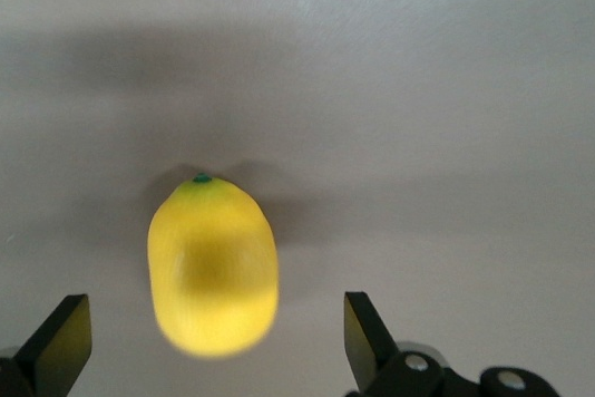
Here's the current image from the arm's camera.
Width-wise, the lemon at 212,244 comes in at 5.9 centimeters.
